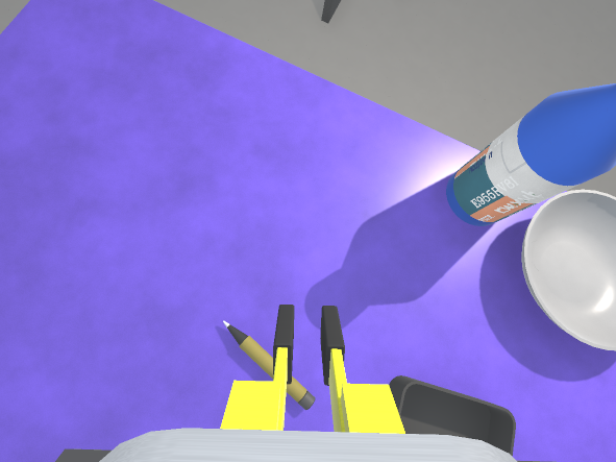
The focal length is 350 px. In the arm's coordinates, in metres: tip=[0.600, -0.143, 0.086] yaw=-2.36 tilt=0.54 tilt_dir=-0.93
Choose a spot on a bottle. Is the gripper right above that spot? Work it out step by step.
Bottle: at (546, 152)
Where the gripper would land: (287, 324)
Gap right in the image ~ 0.169 m
Gap up in the image ~ 0.119 m
Image right, in the arm's axes = (cos(yaw), sin(yaw)) = (cos(-2.36), sin(-2.36)) = (-0.710, -0.704)
Image up, in the arm's axes = (-sin(yaw), cos(yaw)) = (0.704, -0.710)
Move = gap right * image right + gap up * image up = 0.169 * (-0.710, -0.704) + 0.119 * (0.704, -0.710) = (-0.036, -0.203) m
New position = tip + move = (0.600, -0.143) + (-0.036, -0.203) = (0.564, -0.346) m
Length of the move = sqrt((-0.036)**2 + (-0.203)**2) = 0.206 m
Lined up (within 0.02 m)? 0.206 >= 0.02, so no
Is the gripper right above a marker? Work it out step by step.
Marker: at (267, 366)
Where the gripper would land: (287, 324)
Gap right in the image ~ -0.017 m
Gap up in the image ~ -0.037 m
Image right, in the arm's axes = (cos(yaw), sin(yaw)) = (cos(-2.36), sin(-2.36)) = (-0.710, -0.704)
Image up, in the arm's axes = (-sin(yaw), cos(yaw)) = (0.704, -0.710)
Move = gap right * image right + gap up * image up = -0.017 * (-0.710, -0.704) + (-0.037) * (0.704, -0.710) = (-0.014, 0.038) m
New position = tip + move = (0.600, -0.143) + (-0.014, 0.038) = (0.586, -0.105) m
Length of the move = sqrt((-0.014)**2 + 0.038**2) = 0.040 m
Lined up (within 0.02 m)? 0.040 >= 0.02, so no
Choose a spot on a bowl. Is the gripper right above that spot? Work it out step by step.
Bowl: at (585, 266)
Where the gripper would land: (287, 324)
Gap right in the image ~ 0.307 m
Gap up in the image ~ 0.066 m
Image right, in the arm's axes = (cos(yaw), sin(yaw)) = (cos(-2.36), sin(-2.36)) = (-0.710, -0.704)
Image up, in the arm's axes = (-sin(yaw), cos(yaw)) = (0.704, -0.710)
Move = gap right * image right + gap up * image up = 0.307 * (-0.710, -0.704) + 0.066 * (0.704, -0.710) = (-0.172, -0.263) m
New position = tip + move = (0.600, -0.143) + (-0.172, -0.263) = (0.428, -0.406) m
Length of the move = sqrt((-0.172)**2 + (-0.263)**2) = 0.314 m
Lined up (within 0.02 m)? 0.314 >= 0.02, so no
